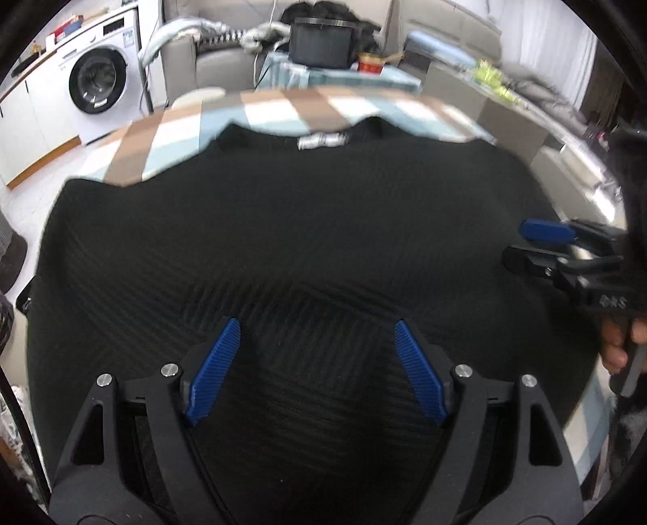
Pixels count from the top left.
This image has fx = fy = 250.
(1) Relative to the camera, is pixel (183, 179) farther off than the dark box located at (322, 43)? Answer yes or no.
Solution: no
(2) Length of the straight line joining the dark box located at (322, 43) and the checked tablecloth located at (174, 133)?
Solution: ~33.1 in
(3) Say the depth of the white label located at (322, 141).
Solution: ~10.7 in
